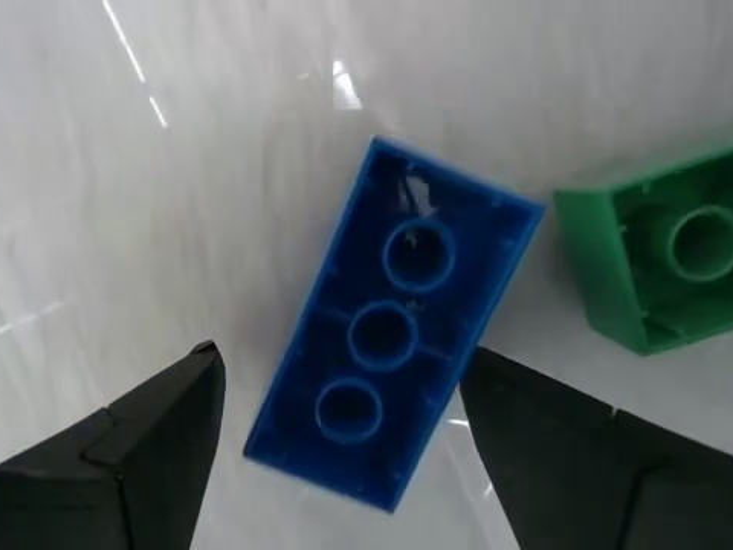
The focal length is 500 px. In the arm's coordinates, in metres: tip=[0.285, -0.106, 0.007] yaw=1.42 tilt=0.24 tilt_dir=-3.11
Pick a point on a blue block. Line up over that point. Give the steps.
Blue block: at (437, 229)
Going straight down, the gripper lands at: (346, 365)
Gap right in the image: about 0.015 m
Gap up in the image: about 0.030 m
Image right, in the arm's axes = (cos(yaw), sin(yaw)) = (cos(1.42), sin(1.42)) = (0.150, 0.989)
Image up, in the arm's axes = (-sin(yaw), cos(yaw)) = (-0.989, 0.150)
Move = gap right * image right + gap up * image up = 0.015 * (0.150, 0.989) + 0.030 * (-0.989, 0.150) = (-0.027, 0.019) m
Goal = tip + move = (0.285, -0.106) + (-0.027, 0.019) = (0.258, -0.087) m
Distance to move = sqrt((-0.027)^2 + 0.019^2) = 0.033 m
Lined up already (within 0.02 m)? 0.033 >= 0.02, so no
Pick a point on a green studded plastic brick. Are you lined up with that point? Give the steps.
Green studded plastic brick: at (674, 236)
Going straight down, the gripper lands at: (346, 365)
Gap right in the image: about 0.053 m
Gap up in the image: about 0.029 m
Image right, in the arm's axes = (cos(yaw), sin(yaw)) = (cos(1.42), sin(1.42)) = (0.150, 0.989)
Image up, in the arm's axes = (-sin(yaw), cos(yaw)) = (-0.989, 0.150)
Move = gap right * image right + gap up * image up = 0.053 * (0.150, 0.989) + 0.029 * (-0.989, 0.150) = (-0.021, 0.057) m
Goal = tip + move = (0.285, -0.106) + (-0.021, 0.057) = (0.264, -0.049) m
Distance to move = sqrt((-0.021)^2 + 0.057^2) = 0.061 m
Lined up (within 0.02 m)? 0.061 >= 0.02, so no
